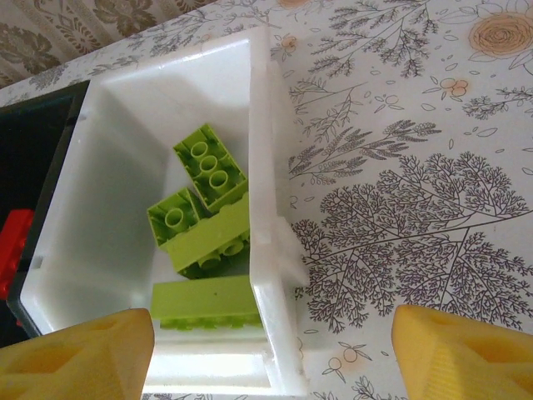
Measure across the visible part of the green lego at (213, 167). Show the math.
Physical size ~ 3.0 cm
Edges: (193, 181), (230, 156)
Size in pixels = sqrt((230 - 193)**2 + (181 - 156)**2) = 45 px
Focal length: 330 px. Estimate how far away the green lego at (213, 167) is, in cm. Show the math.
Depth = focal length * physical size / size in pixels = 330 * 3.0 / 45 = 22.0 cm
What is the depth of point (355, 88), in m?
0.238
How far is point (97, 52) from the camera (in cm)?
38.0
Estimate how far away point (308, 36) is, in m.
0.278
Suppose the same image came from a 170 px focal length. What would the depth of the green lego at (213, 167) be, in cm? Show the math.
Depth = focal length * physical size / size in pixels = 170 * 3.0 / 45 = 11.3 cm
